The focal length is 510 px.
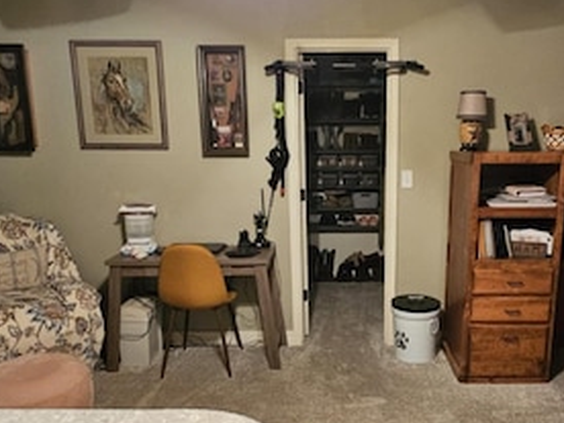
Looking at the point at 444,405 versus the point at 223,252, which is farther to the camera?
the point at 223,252

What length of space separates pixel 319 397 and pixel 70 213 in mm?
2114

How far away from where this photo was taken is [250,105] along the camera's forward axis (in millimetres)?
3447

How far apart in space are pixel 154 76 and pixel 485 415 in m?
2.86

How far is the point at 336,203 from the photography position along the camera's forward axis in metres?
5.04

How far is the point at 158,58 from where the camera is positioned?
3.48 meters

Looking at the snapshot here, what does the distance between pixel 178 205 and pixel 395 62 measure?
1717mm

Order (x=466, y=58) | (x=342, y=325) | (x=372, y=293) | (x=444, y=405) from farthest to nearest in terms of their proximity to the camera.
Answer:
1. (x=372, y=293)
2. (x=342, y=325)
3. (x=466, y=58)
4. (x=444, y=405)

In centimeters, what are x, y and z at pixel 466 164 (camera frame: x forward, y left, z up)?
(294, -112, 27)

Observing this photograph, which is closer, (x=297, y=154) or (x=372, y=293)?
(x=297, y=154)

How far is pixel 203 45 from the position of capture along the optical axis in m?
3.44

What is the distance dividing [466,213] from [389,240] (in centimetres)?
68

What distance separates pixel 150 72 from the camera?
350cm

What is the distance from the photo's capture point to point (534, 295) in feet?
9.07

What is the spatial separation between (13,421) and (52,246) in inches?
91.0

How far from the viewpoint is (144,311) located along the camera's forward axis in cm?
337

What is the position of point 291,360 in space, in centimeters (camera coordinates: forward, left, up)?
(334, -9, -100)

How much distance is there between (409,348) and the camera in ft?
10.5

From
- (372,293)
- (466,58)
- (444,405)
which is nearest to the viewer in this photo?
(444,405)

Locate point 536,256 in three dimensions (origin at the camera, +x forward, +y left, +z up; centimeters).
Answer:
(277, -148, -26)

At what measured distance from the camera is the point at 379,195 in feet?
16.3

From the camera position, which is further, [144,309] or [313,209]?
[313,209]

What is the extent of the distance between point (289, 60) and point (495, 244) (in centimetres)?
172
